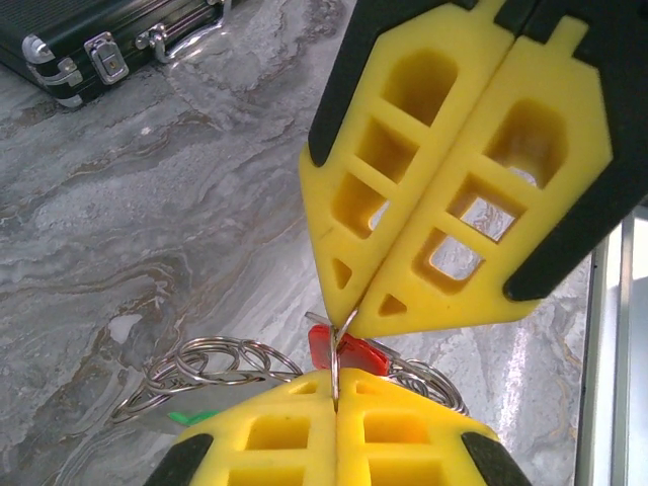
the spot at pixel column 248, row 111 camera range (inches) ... 14.6
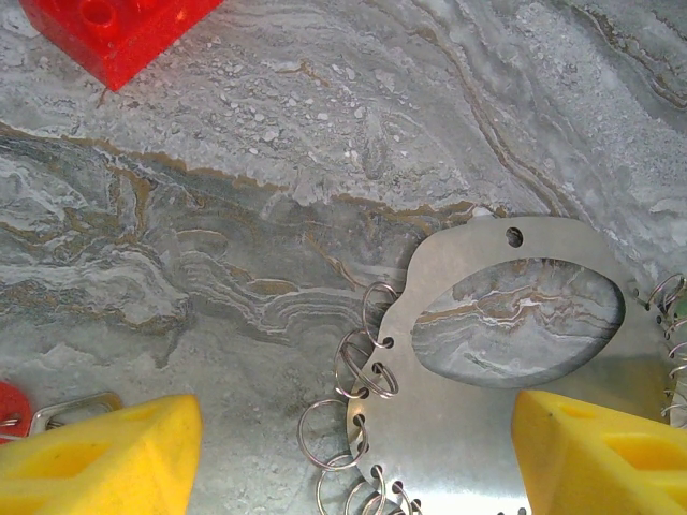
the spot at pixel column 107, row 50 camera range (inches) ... 4.8
